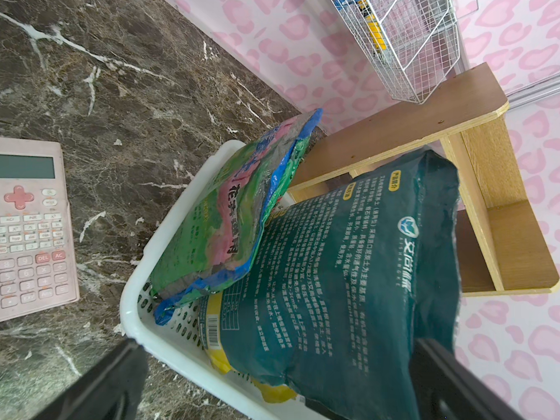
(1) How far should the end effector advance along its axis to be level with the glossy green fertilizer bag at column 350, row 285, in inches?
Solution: 3.4 inches ahead.
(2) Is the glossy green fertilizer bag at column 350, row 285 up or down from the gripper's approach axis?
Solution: Move the gripper down.
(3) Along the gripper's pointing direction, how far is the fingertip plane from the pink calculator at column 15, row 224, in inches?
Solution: Something like 6.4 inches.
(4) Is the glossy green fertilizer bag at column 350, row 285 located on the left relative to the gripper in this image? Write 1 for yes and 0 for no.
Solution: 0
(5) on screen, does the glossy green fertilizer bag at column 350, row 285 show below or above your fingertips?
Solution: In the photo, the glossy green fertilizer bag at column 350, row 285 is above the fingertips.
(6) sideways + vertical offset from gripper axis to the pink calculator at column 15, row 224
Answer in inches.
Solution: Move 9.8 inches to the left and 2.2 inches down.
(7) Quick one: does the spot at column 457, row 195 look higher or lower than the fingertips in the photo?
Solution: The spot at column 457, row 195 is higher in the photo.
